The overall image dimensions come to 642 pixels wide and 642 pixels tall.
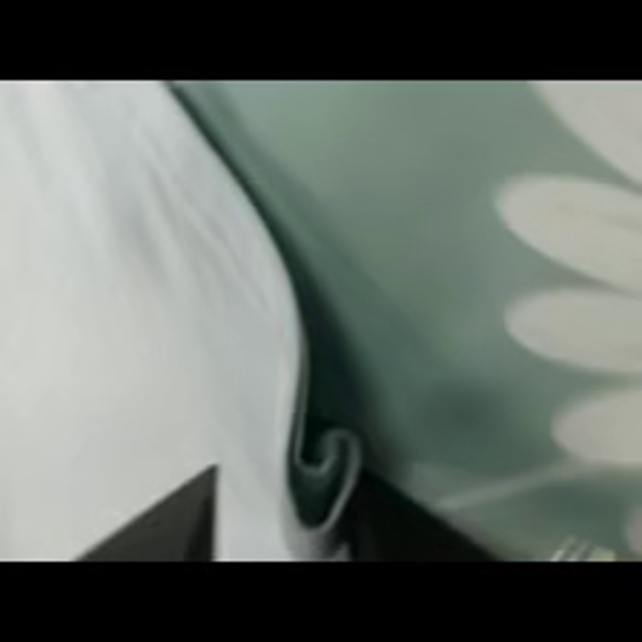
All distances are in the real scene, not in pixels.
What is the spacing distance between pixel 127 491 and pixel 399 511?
178mm

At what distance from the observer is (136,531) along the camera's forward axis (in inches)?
5.68

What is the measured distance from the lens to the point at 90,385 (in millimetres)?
283

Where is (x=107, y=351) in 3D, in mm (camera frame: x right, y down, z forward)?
(-67, -2, 259)

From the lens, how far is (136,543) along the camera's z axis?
0.14m

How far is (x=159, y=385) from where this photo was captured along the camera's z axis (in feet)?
0.75

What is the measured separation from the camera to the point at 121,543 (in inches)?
5.45

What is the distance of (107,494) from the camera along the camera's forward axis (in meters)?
0.32

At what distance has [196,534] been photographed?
0.16m

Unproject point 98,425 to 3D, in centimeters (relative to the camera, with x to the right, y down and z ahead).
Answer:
(-8.0, 3.1, 29.4)

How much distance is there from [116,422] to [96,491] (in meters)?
0.06

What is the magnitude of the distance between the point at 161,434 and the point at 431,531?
126 mm

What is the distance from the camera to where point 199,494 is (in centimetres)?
16.9

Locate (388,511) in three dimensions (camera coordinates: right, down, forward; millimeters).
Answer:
(27, 38, 160)

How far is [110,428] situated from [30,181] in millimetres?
107

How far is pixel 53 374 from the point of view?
304 millimetres

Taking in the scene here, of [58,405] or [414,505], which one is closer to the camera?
[414,505]

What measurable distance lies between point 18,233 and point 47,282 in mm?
22

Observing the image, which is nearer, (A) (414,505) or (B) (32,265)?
(A) (414,505)

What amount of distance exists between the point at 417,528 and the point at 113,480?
19.5cm
